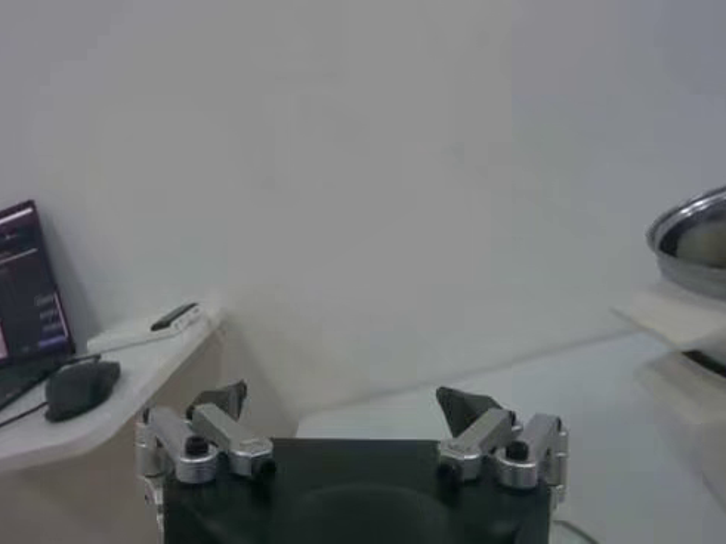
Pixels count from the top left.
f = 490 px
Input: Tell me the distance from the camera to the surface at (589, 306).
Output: 70.2 cm
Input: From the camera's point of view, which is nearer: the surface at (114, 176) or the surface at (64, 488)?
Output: The surface at (114, 176)
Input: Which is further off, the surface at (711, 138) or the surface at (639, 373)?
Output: The surface at (711, 138)
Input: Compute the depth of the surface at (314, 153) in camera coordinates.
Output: 68.7 cm
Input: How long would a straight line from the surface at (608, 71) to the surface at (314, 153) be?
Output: 38.9 cm
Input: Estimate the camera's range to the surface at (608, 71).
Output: 63.2 cm
